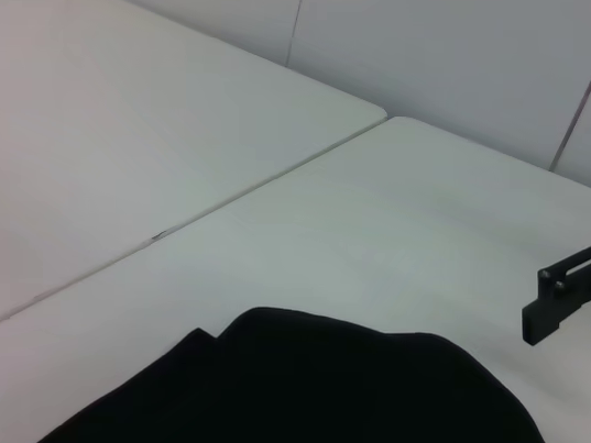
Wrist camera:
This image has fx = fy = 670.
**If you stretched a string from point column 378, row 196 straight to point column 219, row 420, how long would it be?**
35.0 centimetres

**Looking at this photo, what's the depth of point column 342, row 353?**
41.5 centimetres

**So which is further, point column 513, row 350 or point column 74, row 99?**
point column 74, row 99

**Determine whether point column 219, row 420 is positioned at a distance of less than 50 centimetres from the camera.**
yes

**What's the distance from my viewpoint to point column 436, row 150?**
79.8 centimetres

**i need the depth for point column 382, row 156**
74.2 centimetres

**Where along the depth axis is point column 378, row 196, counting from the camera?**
65.3 centimetres

